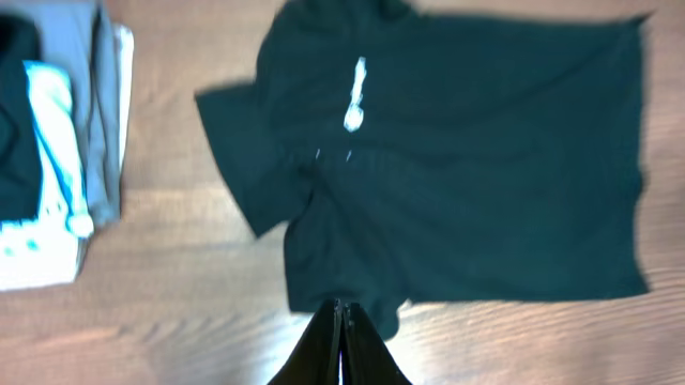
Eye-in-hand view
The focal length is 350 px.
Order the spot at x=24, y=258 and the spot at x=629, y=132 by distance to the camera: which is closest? The spot at x=24, y=258.
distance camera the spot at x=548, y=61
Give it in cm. 50.8cm.
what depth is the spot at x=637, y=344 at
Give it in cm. 50.6cm.
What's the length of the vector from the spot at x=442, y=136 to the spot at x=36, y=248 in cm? 47.5cm.
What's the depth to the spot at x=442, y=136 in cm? 47.5cm.
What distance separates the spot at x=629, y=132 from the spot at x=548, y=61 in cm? 16.6cm.
